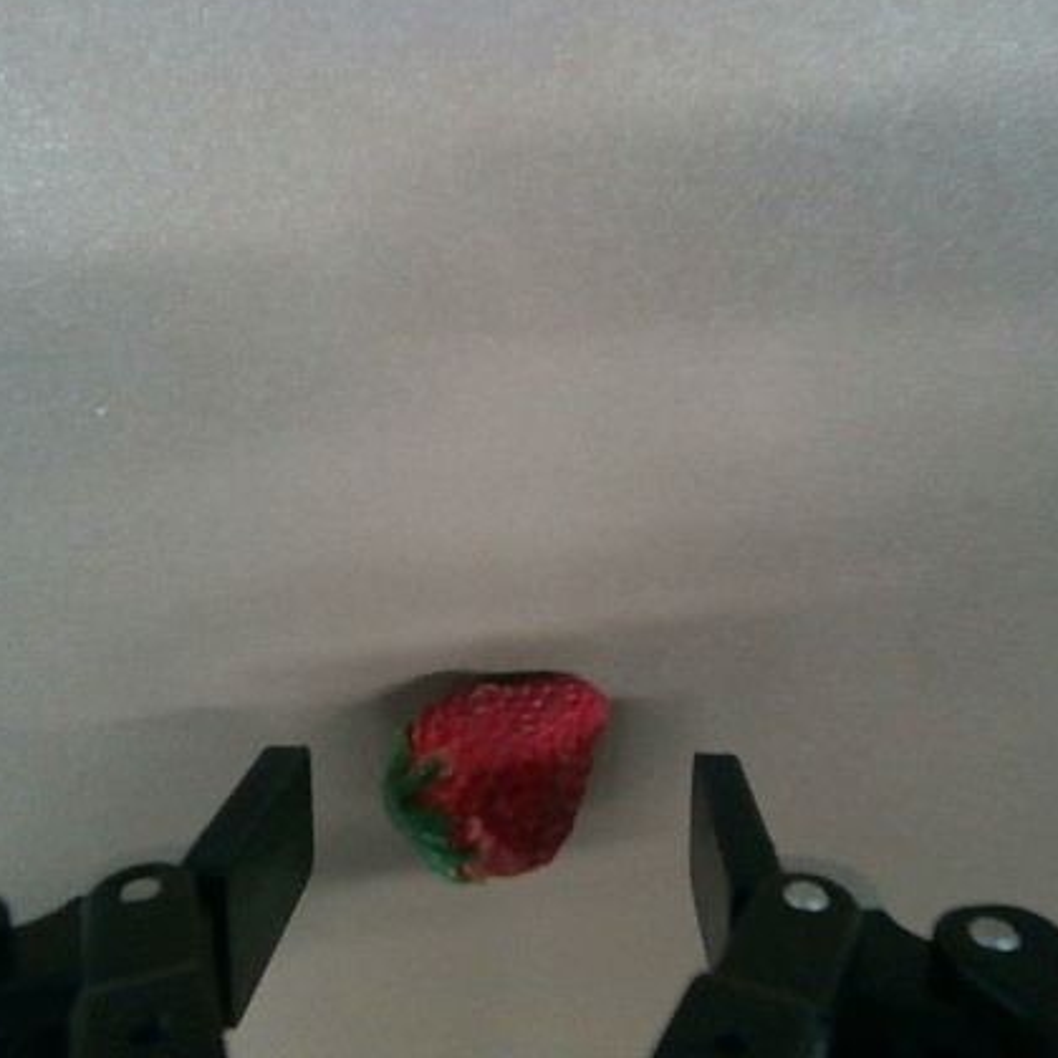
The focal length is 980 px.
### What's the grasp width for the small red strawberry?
3.0cm

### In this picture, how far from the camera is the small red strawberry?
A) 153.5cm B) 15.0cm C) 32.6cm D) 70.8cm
B) 15.0cm

